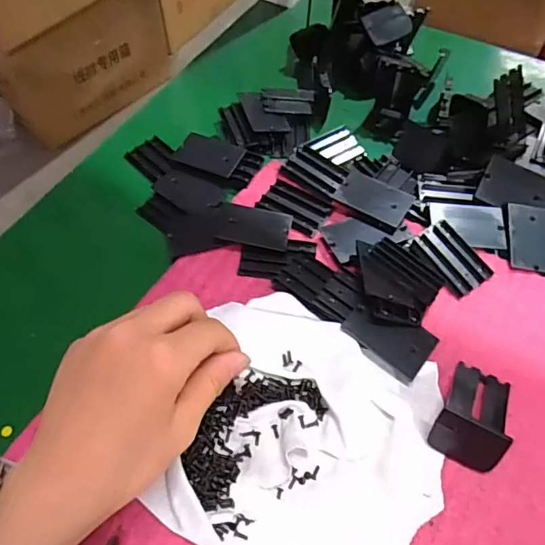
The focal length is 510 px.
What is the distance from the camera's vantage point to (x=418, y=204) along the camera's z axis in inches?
15.64

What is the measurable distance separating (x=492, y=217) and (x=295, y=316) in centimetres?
17.5

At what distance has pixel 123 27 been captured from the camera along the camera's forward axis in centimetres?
146.0

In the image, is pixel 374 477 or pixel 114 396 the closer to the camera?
pixel 114 396

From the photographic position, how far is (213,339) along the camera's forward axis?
10.65 inches

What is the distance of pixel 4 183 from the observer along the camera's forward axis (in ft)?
4.920

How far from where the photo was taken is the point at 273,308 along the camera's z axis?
345 mm

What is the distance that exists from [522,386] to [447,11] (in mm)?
1462

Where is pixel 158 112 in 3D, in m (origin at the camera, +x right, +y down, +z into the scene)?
(-0.105, -0.148, 0.470)

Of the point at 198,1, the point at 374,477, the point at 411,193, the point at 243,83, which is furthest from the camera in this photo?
the point at 198,1

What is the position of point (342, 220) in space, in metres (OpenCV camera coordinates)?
(0.054, -0.040, 0.393)

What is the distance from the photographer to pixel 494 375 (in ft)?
1.066

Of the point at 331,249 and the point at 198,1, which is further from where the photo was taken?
the point at 198,1

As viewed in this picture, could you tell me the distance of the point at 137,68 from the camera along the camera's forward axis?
158.1cm

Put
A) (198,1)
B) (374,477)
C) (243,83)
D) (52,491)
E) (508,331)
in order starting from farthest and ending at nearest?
(198,1)
(243,83)
(508,331)
(374,477)
(52,491)

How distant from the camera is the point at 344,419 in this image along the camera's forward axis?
0.999 feet

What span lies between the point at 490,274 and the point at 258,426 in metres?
0.198

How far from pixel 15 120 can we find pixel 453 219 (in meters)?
1.486

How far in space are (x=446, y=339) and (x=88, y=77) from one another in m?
1.422

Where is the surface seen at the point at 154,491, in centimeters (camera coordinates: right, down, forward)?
(-6.8, 12.5, 29.1)

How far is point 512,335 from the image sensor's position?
343 millimetres

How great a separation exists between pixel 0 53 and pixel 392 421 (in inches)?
50.21

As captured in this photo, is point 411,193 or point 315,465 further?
point 411,193
